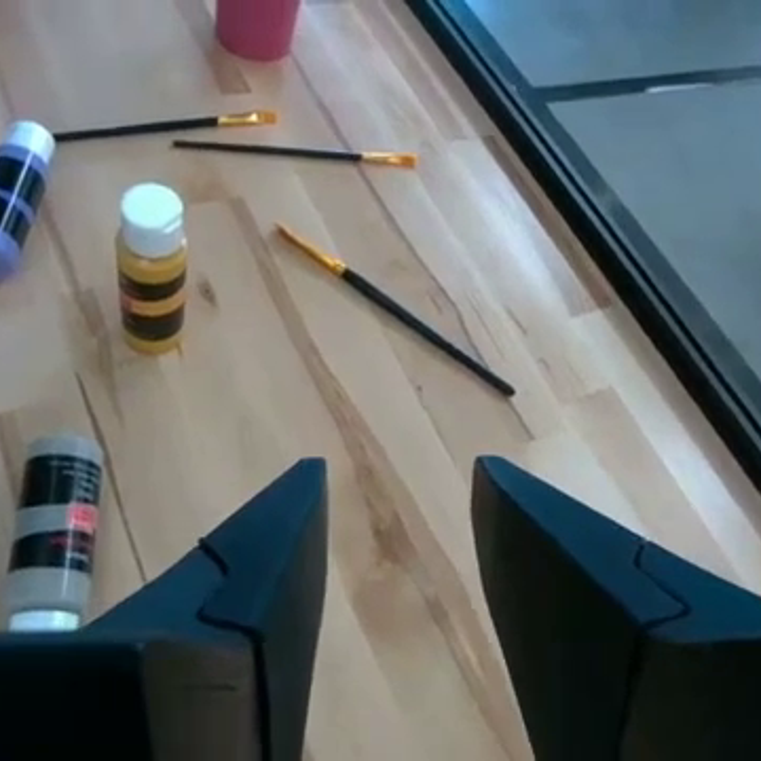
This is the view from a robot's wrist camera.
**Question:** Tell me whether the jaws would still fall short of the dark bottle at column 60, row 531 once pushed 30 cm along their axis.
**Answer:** No

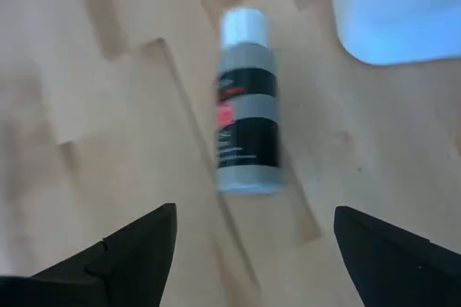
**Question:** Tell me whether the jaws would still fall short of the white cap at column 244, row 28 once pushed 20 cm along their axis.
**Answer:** No

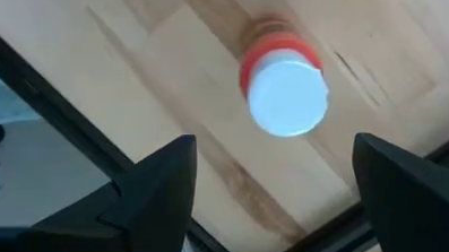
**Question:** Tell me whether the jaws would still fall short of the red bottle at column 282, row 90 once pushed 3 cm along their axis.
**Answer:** No

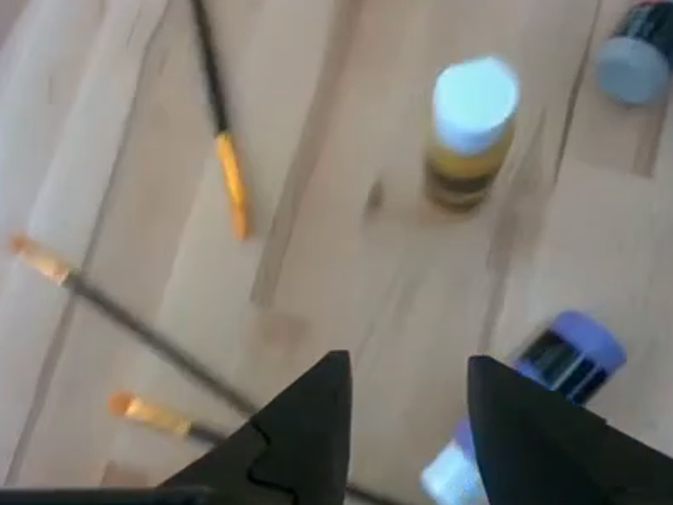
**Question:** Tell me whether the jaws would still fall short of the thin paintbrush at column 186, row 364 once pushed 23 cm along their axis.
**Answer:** No

